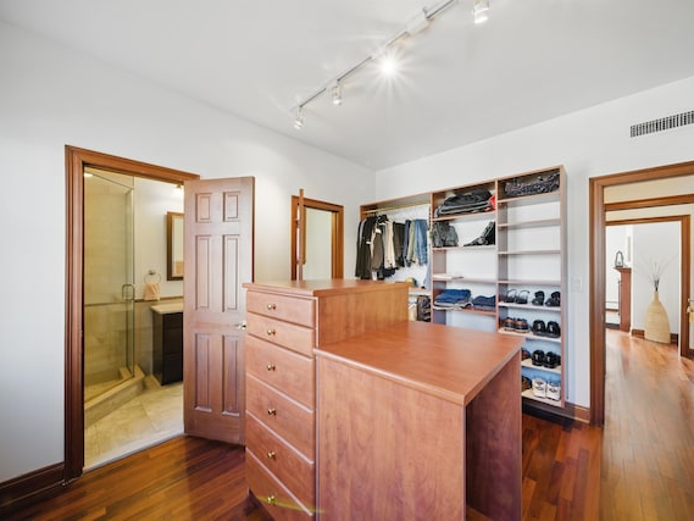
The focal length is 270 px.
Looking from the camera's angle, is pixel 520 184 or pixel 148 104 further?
pixel 520 184

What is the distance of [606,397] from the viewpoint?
2.82m

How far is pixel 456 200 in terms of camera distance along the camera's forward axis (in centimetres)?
308

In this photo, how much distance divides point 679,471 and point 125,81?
4679 mm

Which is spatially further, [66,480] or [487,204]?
[487,204]

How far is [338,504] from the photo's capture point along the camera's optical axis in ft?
3.51

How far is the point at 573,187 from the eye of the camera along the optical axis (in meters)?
2.52

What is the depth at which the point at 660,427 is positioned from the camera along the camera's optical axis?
228 centimetres

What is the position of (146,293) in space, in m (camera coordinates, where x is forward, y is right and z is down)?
(3.33, -2.44, 0.40)

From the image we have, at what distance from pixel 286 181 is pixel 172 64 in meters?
1.32

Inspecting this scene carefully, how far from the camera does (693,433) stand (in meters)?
2.18

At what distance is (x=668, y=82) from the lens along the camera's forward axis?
83.2 inches

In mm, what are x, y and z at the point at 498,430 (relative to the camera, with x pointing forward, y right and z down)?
(1211, 668, 748)

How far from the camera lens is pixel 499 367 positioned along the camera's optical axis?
94cm

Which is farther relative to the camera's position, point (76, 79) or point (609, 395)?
point (609, 395)

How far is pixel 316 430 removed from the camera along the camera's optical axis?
116 centimetres

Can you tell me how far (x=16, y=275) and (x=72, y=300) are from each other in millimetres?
296

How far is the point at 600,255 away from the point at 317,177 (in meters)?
2.91

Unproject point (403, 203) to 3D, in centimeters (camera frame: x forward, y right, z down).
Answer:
(383, 78, -80)

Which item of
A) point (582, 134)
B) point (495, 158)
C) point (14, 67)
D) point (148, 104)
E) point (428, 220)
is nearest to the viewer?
point (14, 67)

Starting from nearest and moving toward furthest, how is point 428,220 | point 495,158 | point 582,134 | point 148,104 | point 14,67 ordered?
point 14,67 < point 148,104 < point 582,134 < point 495,158 < point 428,220

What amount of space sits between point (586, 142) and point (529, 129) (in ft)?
1.64

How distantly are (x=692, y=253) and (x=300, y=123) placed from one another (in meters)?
5.39
